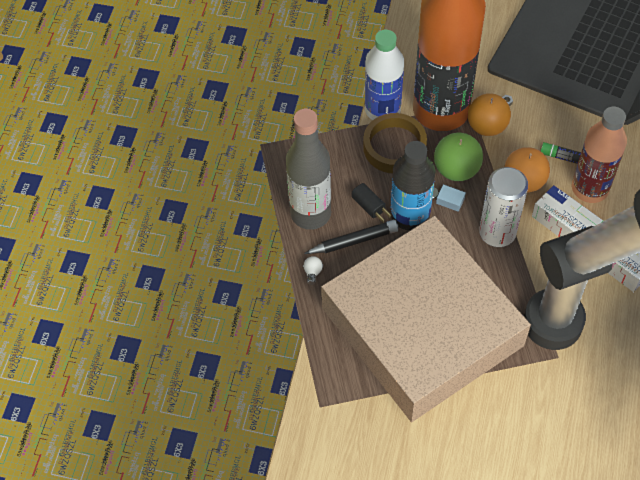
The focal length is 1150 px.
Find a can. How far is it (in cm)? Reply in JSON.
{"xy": [503, 206], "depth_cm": 154.0}
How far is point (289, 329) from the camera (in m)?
2.480
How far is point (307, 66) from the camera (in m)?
2.841
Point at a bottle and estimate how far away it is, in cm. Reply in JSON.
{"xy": [308, 174], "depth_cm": 153.8}
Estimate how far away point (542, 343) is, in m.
1.545
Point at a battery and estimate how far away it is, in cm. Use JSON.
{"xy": [560, 152], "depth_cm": 169.8}
